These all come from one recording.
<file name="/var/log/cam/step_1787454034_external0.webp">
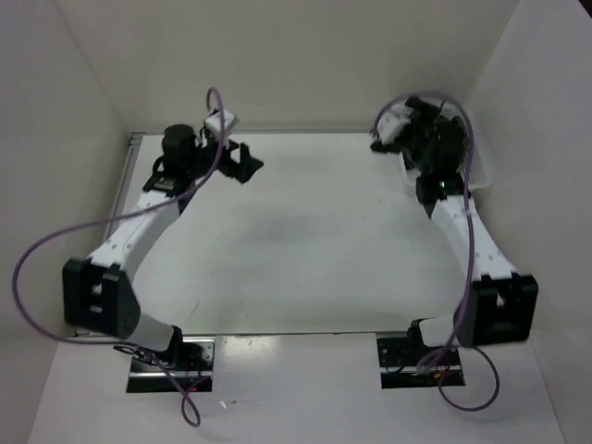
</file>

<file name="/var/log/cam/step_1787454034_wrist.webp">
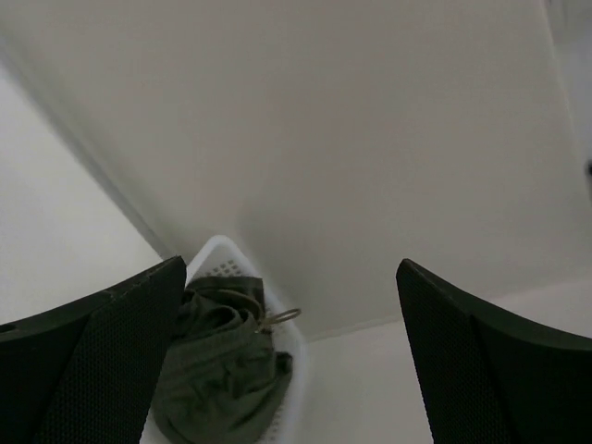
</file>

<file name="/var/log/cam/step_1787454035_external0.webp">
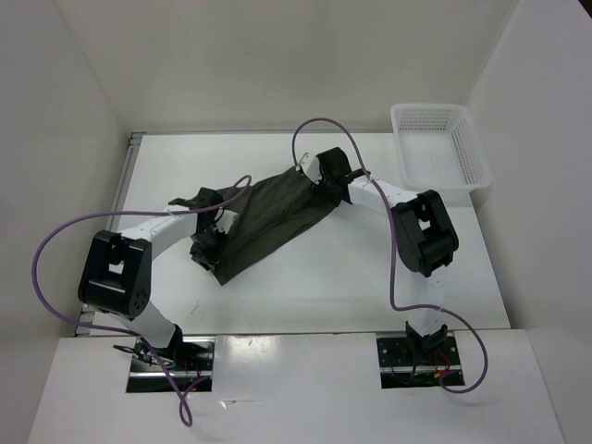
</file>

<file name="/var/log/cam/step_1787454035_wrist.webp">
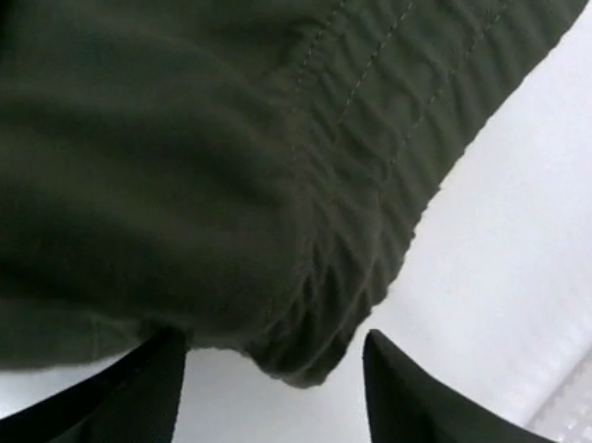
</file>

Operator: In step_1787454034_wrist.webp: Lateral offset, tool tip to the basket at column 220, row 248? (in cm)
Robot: Left: 11.5 centimetres.
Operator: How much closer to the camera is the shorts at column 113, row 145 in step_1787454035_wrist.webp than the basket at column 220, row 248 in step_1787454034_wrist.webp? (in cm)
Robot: 37.8 centimetres.
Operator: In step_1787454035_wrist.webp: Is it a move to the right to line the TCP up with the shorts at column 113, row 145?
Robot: No.
